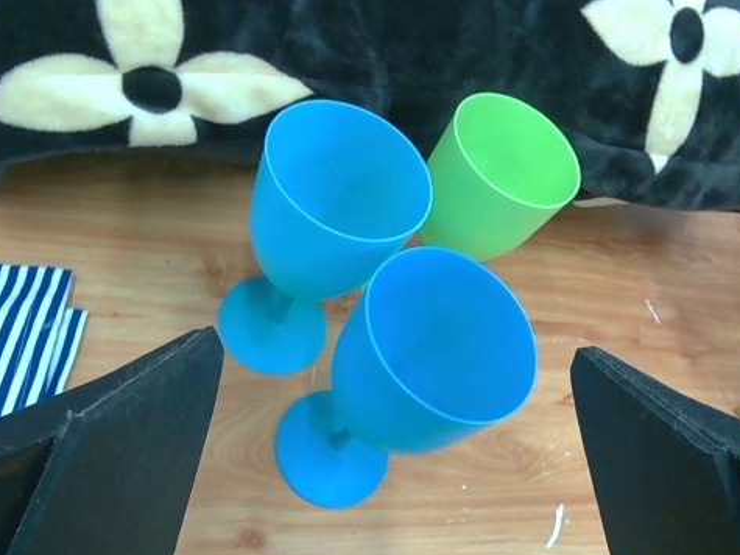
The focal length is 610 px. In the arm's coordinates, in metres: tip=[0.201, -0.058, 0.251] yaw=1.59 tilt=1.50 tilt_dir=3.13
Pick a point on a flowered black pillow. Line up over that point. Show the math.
Flowered black pillow: pixel (70, 24)
Going straight down, the gripper lands at: (230, 548)
Gap right in the picture ≈ -0.141 m
Gap up in the picture ≈ 0.204 m
Picture right, in the arm's axes = (cos(yaw), sin(yaw)) = (cos(1.59), sin(1.59)) = (-0.019, 1.000)
Picture up, in the arm's axes = (-sin(yaw), cos(yaw)) = (-1.000, -0.019)
Move = gap right · picture right + gap up · picture up = -0.141 · (-0.019, 1.000) + 0.204 · (-1.000, -0.019) = (-0.201, -0.145) m
Goal = tip + move = (0.201, -0.058) + (-0.201, -0.145) = (0.000, -0.203) m
Length of the move = √((-0.201)² + (-0.145)²) = 0.248 m
Lined up to begin with (within 0.02 m)? 0.248 ≥ 0.02, so no
